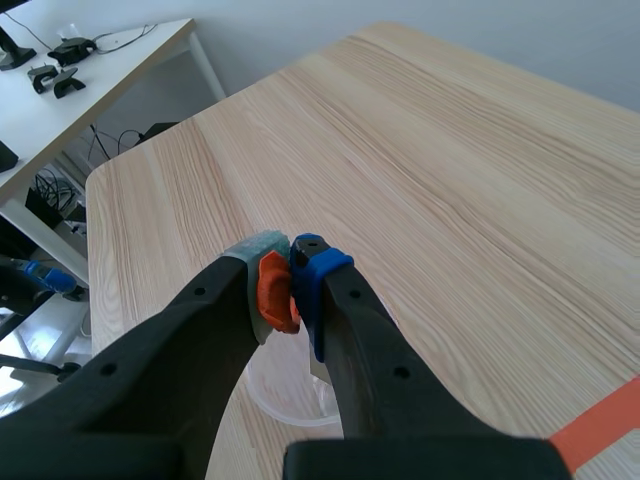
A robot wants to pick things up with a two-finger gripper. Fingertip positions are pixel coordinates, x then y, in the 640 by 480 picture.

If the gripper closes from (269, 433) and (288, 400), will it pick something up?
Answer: Yes

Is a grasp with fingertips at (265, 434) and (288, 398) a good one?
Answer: Yes

